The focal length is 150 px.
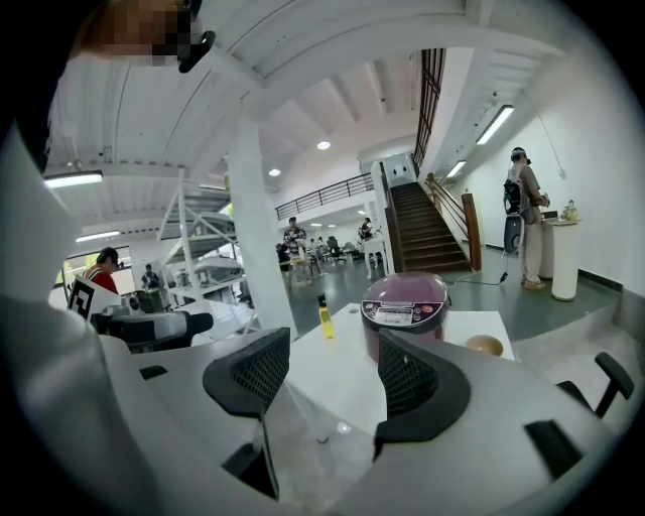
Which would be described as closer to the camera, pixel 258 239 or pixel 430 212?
pixel 258 239

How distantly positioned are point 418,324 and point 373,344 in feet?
0.45

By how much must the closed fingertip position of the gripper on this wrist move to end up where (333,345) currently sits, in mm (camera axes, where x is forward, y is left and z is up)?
(461, -17, -306)

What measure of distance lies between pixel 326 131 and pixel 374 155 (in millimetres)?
2577

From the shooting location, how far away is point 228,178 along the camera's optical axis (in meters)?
1.22

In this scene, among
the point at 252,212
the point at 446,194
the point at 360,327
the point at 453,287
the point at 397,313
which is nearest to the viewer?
the point at 397,313

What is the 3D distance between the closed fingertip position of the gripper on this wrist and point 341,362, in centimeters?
47.3

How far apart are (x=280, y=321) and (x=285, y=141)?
24.562 ft

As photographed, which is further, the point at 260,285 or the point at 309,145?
the point at 309,145

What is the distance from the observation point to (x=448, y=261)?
7.717 ft

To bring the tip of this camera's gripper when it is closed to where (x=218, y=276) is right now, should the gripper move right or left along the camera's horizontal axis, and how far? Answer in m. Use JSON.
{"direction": "left", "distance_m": 0.951}

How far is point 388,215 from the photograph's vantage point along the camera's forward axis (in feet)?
8.16

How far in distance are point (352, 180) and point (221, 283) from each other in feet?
22.41

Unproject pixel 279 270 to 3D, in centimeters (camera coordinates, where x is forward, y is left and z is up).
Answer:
(138.0, 47.7, -12.8)

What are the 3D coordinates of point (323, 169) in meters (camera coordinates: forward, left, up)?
(6.839, 0.368, 4.278)

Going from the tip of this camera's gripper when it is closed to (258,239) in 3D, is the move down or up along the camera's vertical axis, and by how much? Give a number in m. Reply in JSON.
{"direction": "up", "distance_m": 0.206}

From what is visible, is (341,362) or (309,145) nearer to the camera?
(341,362)

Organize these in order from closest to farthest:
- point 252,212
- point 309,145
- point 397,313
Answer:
point 397,313 < point 252,212 < point 309,145

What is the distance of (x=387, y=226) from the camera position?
252.0 centimetres

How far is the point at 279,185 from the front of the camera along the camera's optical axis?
781.4cm

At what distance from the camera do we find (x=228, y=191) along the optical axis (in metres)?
1.26

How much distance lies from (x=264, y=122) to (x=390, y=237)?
6.27m

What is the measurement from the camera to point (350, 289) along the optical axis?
280.6cm

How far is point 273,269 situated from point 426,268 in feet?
8.30

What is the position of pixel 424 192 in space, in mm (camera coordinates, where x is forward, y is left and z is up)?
(4404, -3160, 2152)

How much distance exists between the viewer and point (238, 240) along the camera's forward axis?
1.22 metres

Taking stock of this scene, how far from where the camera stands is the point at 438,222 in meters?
3.15
